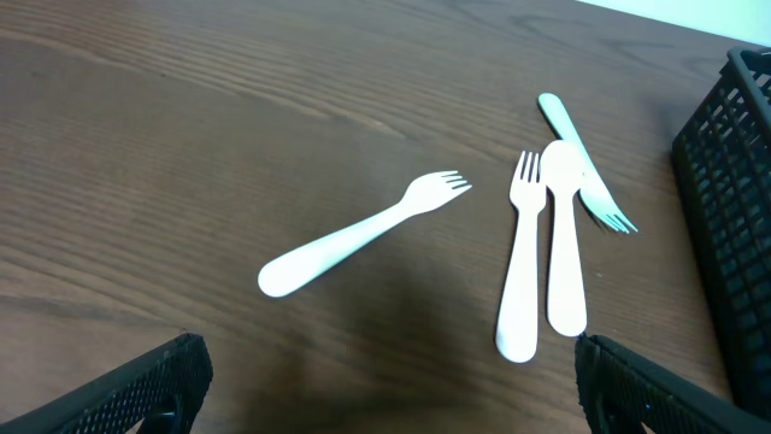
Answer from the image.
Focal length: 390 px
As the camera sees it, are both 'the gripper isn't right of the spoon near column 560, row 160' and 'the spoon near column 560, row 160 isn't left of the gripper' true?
Yes
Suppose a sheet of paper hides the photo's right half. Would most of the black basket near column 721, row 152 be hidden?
Yes
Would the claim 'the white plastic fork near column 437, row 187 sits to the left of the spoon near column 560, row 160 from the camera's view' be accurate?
Yes
